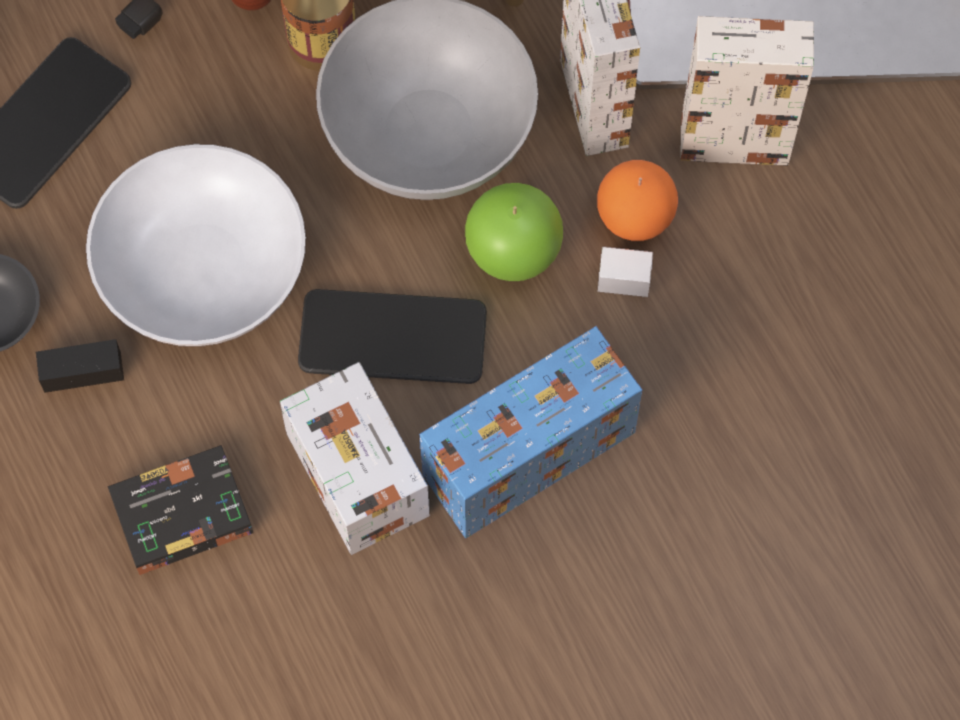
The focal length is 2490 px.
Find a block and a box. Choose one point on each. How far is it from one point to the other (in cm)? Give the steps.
Block: pixel (625, 271), depth ≈ 204.3 cm
Box: pixel (180, 509), depth ≈ 197.5 cm
Gap in the image plane ≈ 40.4 cm
Depth gap = 204.3 - 197.5 = 6.8 cm
Distance = √(gap in the image plane² + depth gap²) = √(40.4² + 6.8²) = 41.0 cm
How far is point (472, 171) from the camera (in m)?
2.097
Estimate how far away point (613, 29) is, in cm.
196.0
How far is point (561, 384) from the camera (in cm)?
193.4
